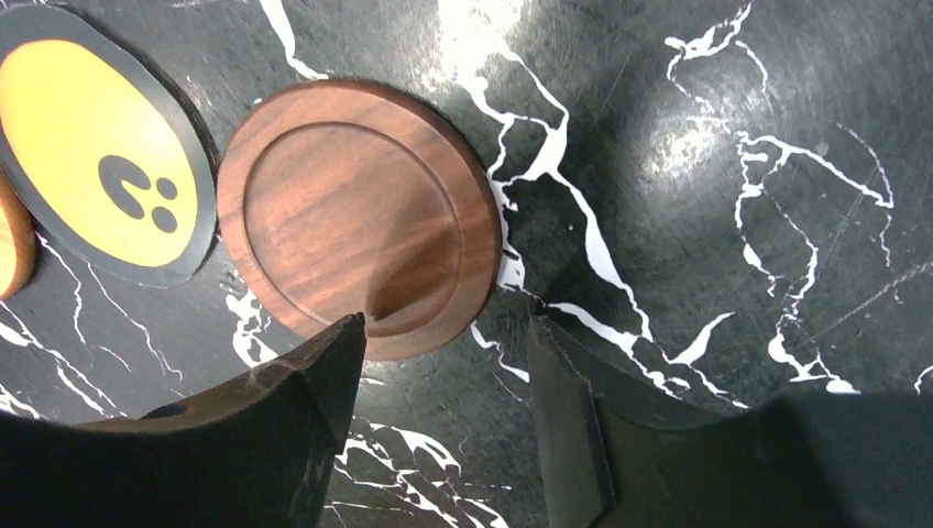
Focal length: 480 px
1. jaws right of the dark brown round wooden coaster near (361, 230)?
yep
2. Answer left or right: which side of the yellow-orange coaster near (105, 162) is the hand on in the photo?
right
